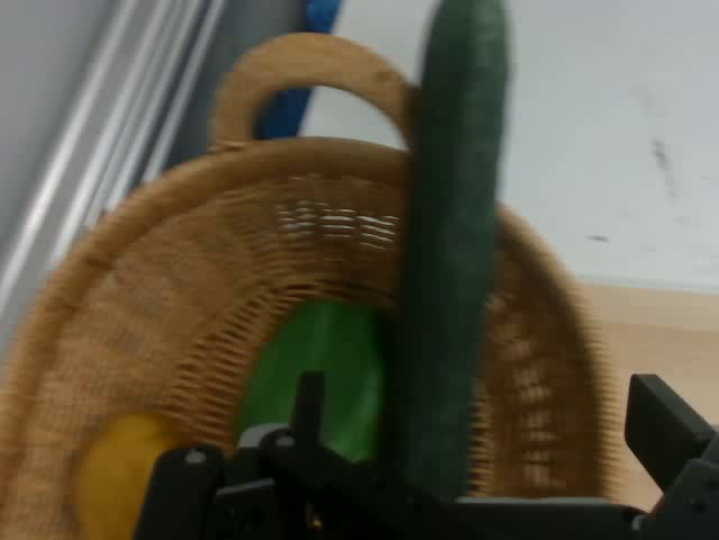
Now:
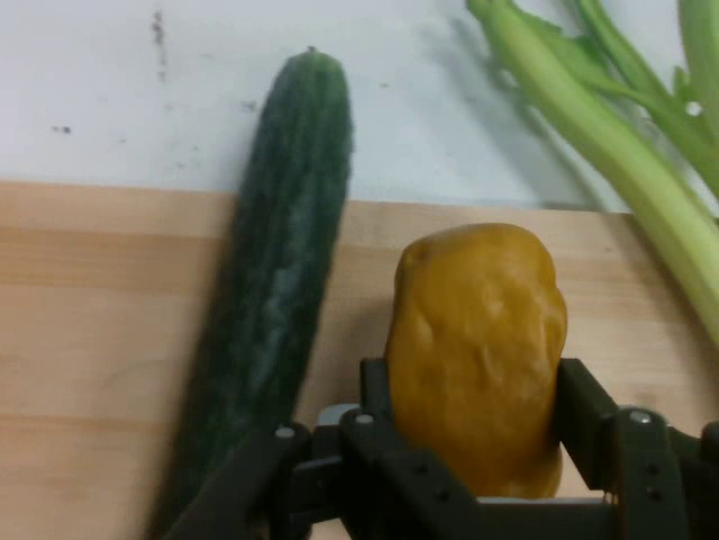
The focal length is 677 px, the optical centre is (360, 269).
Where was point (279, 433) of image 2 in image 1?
on the gripper
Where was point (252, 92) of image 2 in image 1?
out of view
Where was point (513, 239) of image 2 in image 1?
out of view
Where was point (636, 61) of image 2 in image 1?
out of view
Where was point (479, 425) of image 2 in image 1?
out of view
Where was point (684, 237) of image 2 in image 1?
out of view
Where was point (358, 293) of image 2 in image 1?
out of view
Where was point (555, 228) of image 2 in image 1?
out of view
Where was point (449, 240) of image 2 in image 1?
out of view
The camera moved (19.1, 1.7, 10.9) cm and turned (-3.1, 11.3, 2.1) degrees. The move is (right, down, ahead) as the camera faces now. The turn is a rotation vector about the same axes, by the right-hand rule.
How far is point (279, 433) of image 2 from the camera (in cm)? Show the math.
Same point in image 1: it moves with the camera, so can't triangulate
Estimated depth ≈ 13.4 cm
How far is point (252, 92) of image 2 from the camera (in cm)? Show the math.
Same point in image 1: out of view, so can't triangulate
Estimated depth ≈ 30.7 cm
